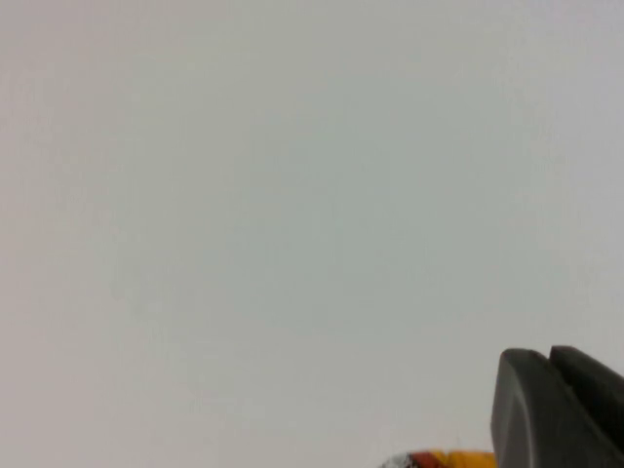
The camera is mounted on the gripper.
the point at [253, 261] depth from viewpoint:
402 millimeters
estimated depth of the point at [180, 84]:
399 millimeters
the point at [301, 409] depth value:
404 millimeters
